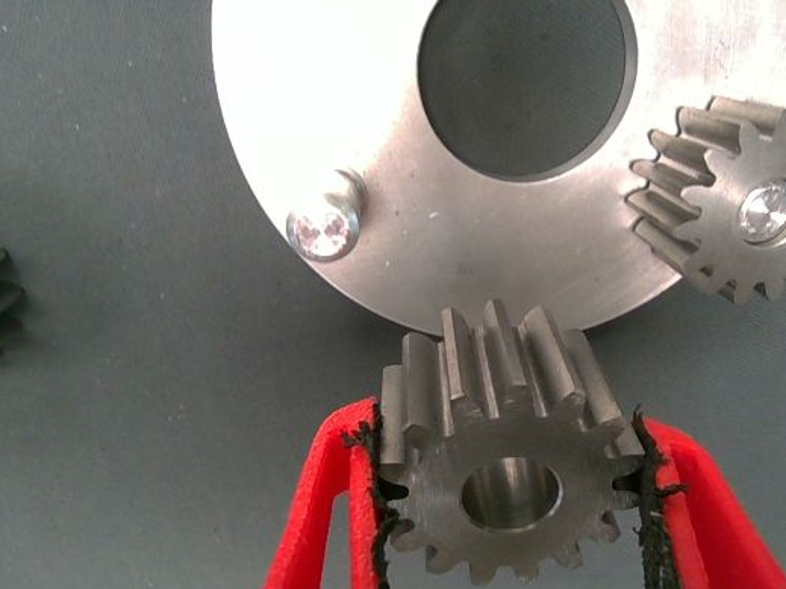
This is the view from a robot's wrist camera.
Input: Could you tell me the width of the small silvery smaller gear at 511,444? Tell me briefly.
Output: To fit around the small silvery smaller gear at 511,444, the fingers should spread 3.5 cm.
